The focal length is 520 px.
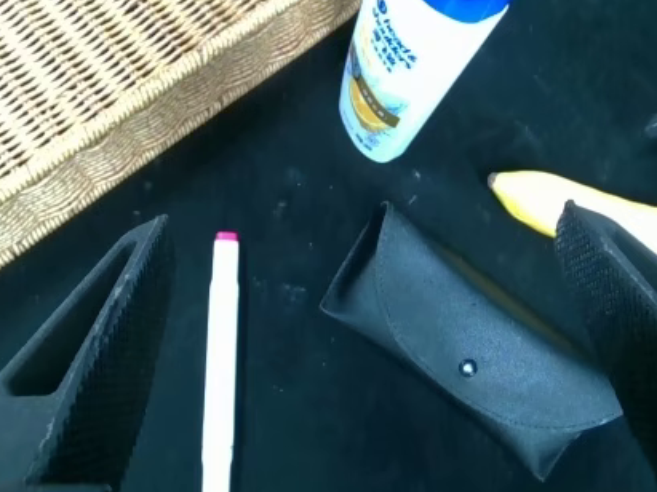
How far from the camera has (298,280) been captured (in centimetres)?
30.2

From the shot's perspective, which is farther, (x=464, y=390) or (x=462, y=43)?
(x=464, y=390)

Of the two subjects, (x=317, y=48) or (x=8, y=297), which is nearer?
(x=8, y=297)

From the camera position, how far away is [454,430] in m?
0.296

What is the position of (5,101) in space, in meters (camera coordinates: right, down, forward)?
(-0.185, -0.083, 0.292)

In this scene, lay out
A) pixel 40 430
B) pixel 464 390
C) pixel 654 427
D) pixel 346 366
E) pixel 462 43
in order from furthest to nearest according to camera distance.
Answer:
1. pixel 346 366
2. pixel 464 390
3. pixel 462 43
4. pixel 654 427
5. pixel 40 430

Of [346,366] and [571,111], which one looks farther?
[571,111]

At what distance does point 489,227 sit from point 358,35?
145 millimetres

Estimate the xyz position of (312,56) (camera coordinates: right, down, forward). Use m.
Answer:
(-0.010, -0.122, 0.331)

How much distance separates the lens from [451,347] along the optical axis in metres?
0.272

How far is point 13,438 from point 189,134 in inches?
10.43

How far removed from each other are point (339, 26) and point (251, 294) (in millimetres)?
183

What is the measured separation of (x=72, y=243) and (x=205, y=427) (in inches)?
5.03

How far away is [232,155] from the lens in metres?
0.312

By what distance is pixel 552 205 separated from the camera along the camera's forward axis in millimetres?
301

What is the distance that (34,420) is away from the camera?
0.069 metres

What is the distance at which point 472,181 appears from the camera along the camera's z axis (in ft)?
1.072

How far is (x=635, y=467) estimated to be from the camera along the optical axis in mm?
304

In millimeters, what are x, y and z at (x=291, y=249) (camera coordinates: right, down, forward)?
(-22, 2, 305)

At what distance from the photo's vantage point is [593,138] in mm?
343

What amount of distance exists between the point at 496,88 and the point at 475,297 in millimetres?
152

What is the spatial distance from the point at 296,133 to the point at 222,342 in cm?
13.4

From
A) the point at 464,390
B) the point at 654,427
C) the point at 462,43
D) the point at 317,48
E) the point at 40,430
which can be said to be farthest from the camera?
the point at 317,48
